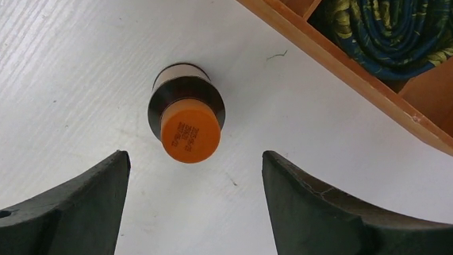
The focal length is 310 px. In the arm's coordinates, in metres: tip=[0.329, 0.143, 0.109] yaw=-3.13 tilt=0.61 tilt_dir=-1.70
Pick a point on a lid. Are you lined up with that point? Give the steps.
Lid: pixel (189, 124)
Going straight down, the gripper lands at: (195, 156)
Gap right in the image ≈ -0.003 m
Gap up in the image ≈ 0.017 m
Image right, in the arm's axes = (cos(yaw), sin(yaw)) = (cos(-3.13), sin(-3.13)) = (-1.000, -0.012)
Image up, in the arm's axes = (-sin(yaw), cos(yaw)) = (0.012, -1.000)
Move = gap right × image right + gap up × image up = -0.003 × (-1.000, -0.012) + 0.017 × (0.012, -1.000) = (0.003, -0.017) m
New position = tip + move = (0.329, 0.143) + (0.003, -0.017) = (0.332, 0.126) m
Distance to move = √(0.003² + (-0.017)²) = 0.017 m
Lined up (within 0.02 m)? 0.017 < 0.02, so yes
